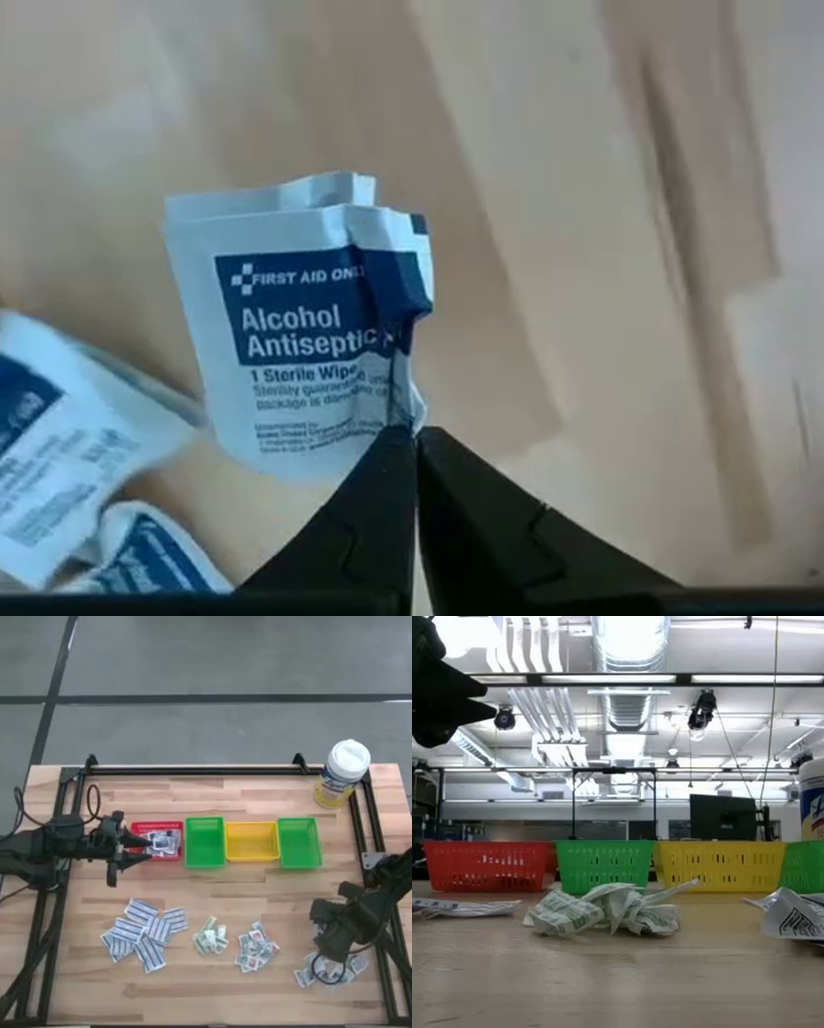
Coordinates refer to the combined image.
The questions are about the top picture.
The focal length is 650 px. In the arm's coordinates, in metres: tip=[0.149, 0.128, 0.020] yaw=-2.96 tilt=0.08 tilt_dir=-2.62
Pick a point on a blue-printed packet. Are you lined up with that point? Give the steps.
Blue-printed packet: pixel (305, 336)
Where the gripper would land: (405, 384)
Error right in the image ≈ -0.020 m
Error up in the image ≈ 0.023 m
Image right, in the arm's axes = (cos(yaw), sin(yaw)) = (cos(-2.96), sin(-2.96)) = (-0.984, -0.181)
Image up, in the arm's axes = (-sin(yaw), cos(yaw)) = (0.181, -0.984)
Move = error right × image right + error up × image up = -0.020 × (-0.984, -0.181) + 0.023 × (0.181, -0.984) = (0.024, -0.019) m
Target = tip + move = (0.149, 0.128) + (0.024, -0.019) = (0.173, 0.109) m
Distance to move = √(0.024² + (-0.019)²) = 0.031 m
Lined up (within 0.02 m)? 0.031 ≥ 0.02, so no
